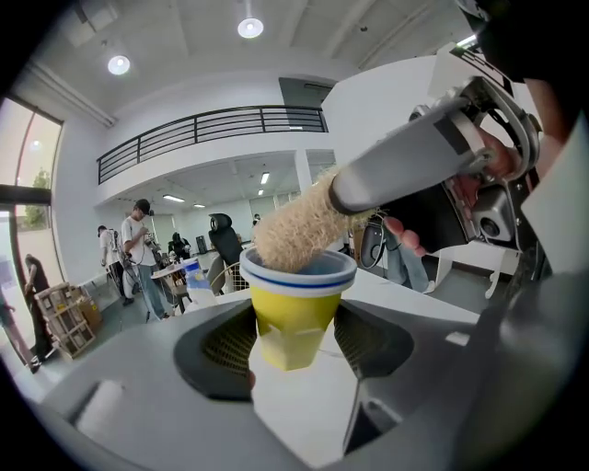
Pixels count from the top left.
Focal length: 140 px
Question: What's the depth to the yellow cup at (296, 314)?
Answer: Around 0.064 m

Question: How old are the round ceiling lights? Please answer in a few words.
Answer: The photo cannot show that.

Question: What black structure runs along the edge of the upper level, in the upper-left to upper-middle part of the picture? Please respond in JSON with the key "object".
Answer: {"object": "railing"}

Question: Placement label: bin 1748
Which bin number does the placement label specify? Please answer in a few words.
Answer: Bin 1748

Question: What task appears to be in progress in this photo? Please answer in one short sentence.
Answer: The inside of a yellow cup appears to be being scrubbed with a beige brush.

